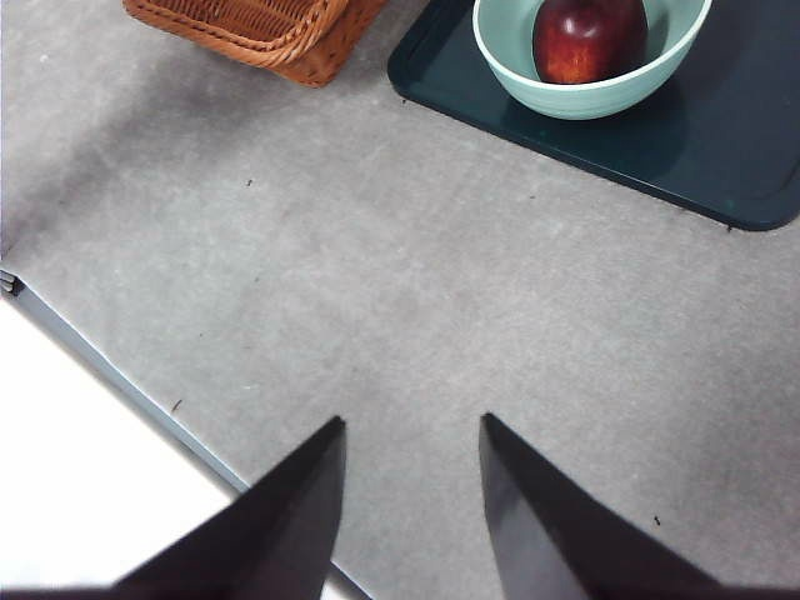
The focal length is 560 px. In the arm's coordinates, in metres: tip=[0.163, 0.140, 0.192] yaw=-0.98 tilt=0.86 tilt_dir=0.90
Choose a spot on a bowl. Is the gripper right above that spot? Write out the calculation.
Bowl: at (501, 21)
Spot straight below the gripper: (528, 506)
Gap right in the picture: about 0.015 m (as if seen from straight overhead; perspective puts the point's pixel left of the landing spot)
Gap up in the picture: about 0.262 m
Picture right, in the arm's axes = (cos(yaw), sin(yaw)) = (cos(-0.98), sin(-0.98)) = (0.557, -0.830)
Picture up, in the arm's axes = (-sin(yaw), cos(yaw)) = (0.830, 0.557)
Move = gap right * picture right + gap up * picture up = 0.015 * (0.557, -0.830) + 0.262 * (0.830, 0.557) = (0.226, 0.133) m
Goal = tip + move = (0.163, 0.140) + (0.226, 0.133) = (0.389, 0.273) m
Length of the move = sqrt(0.226^2 + 0.133^2) = 0.262 m
Lined up (within 0.02 m)? 0.262 >= 0.02, so no
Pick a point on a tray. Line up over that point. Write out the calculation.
Tray: at (709, 144)
Spot straight below the gripper: (528, 506)
Gap right in the picture: about 0.113 m
Gap up in the picture: about 0.182 m
Picture right, in the arm's axes = (cos(yaw), sin(yaw)) = (cos(-0.98), sin(-0.98)) = (0.557, -0.830)
Picture up, in the arm's axes = (-sin(yaw), cos(yaw)) = (0.830, 0.557)
Move = gap right * picture right + gap up * picture up = 0.113 * (0.557, -0.830) + 0.182 * (0.830, 0.557) = (0.214, 0.008) m
Goal = tip + move = (0.163, 0.140) + (0.214, 0.008) = (0.377, 0.148) m
Length of the move = sqrt(0.214^2 + 0.008^2) = 0.214 m
Lined up before the move (within 0.02 m)? 0.214 >= 0.02, so no
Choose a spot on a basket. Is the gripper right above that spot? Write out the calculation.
Basket: at (301, 40)
Spot straight below the gripper: (528, 506)
Gap right in the picture: about -0.103 m
Gap up in the picture: about 0.263 m
Picture right, in the arm's axes = (cos(yaw), sin(yaw)) = (cos(-0.98), sin(-0.98)) = (0.557, -0.830)
Picture up, in the arm's axes = (-sin(yaw), cos(yaw)) = (0.830, 0.557)
Move = gap right * picture right + gap up * picture up = -0.103 * (0.557, -0.830) + 0.263 * (0.830, 0.557) = (0.161, 0.232) m
Goal = tip + move = (0.163, 0.140) + (0.161, 0.232) = (0.324, 0.372) m
Length of the move = sqrt(0.161^2 + 0.232^2) = 0.282 m
Lined up (within 0.02 m)? 0.282 >= 0.02, so no
